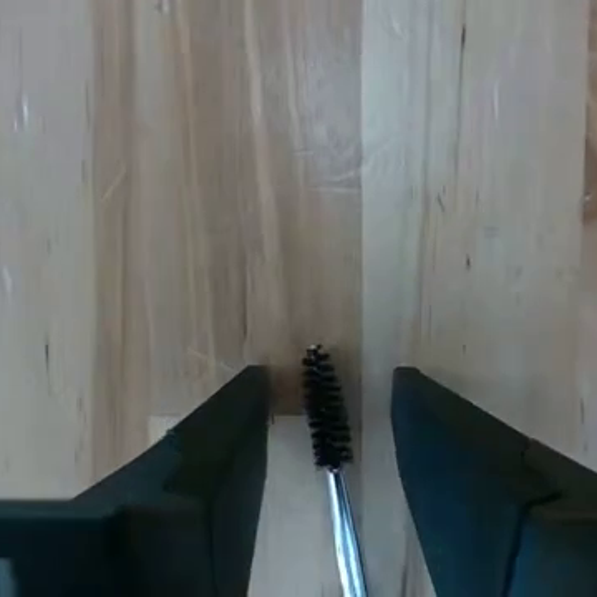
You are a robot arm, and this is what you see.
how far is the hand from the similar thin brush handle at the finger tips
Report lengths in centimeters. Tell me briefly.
roughly 2.8 centimeters
